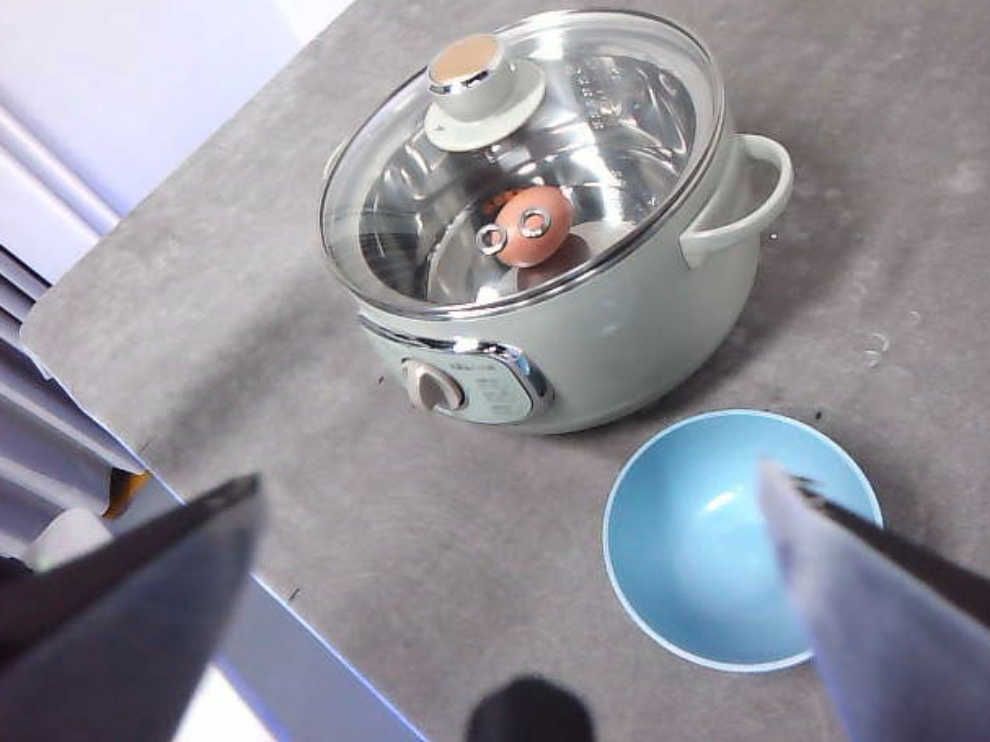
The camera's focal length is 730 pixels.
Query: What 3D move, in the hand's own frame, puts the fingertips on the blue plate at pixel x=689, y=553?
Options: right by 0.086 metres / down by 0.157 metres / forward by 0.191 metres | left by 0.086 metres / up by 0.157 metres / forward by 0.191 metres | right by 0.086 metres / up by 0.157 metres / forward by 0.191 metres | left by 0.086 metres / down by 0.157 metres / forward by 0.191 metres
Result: right by 0.086 metres / down by 0.157 metres / forward by 0.191 metres
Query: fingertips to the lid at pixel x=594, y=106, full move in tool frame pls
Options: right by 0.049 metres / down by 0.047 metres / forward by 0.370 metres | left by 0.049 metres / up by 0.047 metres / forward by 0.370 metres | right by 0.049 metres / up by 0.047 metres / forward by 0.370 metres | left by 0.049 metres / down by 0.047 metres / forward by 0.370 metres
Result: right by 0.049 metres / up by 0.047 metres / forward by 0.370 metres
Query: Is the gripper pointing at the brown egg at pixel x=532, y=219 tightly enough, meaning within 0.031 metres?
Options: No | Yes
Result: Yes
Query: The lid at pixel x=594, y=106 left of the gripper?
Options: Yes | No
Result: No
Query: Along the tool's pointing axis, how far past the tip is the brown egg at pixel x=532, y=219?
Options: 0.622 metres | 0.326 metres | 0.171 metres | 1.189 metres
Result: 0.326 metres
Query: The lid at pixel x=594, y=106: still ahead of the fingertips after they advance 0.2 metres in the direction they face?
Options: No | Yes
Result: Yes
